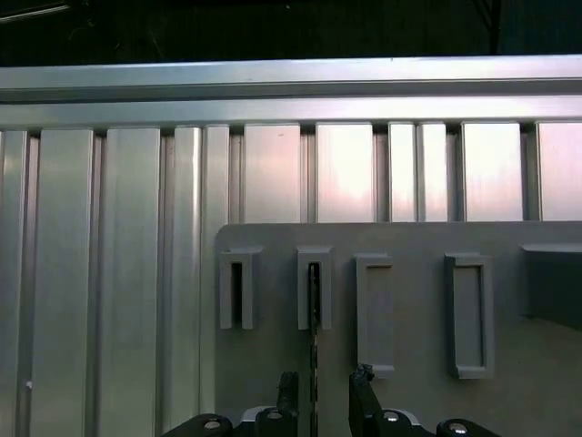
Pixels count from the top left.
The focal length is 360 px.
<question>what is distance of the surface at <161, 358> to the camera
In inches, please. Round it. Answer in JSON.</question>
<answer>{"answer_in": 8}</answer>
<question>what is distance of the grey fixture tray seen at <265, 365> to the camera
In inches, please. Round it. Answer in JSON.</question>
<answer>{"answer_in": 7}</answer>
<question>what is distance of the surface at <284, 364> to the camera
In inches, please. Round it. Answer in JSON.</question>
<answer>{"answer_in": 7}</answer>
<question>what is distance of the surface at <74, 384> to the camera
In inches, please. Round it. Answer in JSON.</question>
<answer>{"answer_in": 8}</answer>
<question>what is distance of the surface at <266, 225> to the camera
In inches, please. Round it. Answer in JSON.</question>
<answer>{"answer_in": 8}</answer>
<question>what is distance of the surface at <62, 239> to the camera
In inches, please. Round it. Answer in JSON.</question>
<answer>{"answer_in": 8}</answer>
